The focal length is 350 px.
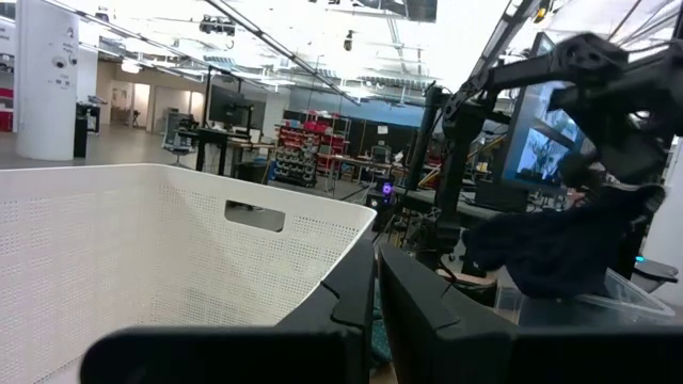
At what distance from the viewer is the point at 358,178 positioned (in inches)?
195.99

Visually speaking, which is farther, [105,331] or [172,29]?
[172,29]

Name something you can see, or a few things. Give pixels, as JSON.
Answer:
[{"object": "clear bin", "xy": [623, 297]}]

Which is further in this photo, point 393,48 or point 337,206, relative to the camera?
point 393,48

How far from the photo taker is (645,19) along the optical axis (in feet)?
10.943

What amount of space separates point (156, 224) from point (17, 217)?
0.157 metres

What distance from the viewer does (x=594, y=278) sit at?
0.422 m

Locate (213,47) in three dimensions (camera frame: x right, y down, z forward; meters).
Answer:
(-1.920, -2.178, 5.054)

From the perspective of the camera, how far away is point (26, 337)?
303 millimetres

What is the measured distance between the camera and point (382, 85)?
511.9 cm

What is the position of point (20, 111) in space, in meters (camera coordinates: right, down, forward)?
(-3.226, -0.837, 3.411)

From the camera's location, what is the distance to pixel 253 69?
5152 millimetres

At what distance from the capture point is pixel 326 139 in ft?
16.650

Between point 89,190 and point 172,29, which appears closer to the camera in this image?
point 89,190

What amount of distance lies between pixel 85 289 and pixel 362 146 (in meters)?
4.774

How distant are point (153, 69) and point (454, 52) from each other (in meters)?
4.308

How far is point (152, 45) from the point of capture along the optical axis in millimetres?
4924

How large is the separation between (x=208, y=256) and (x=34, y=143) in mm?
4297
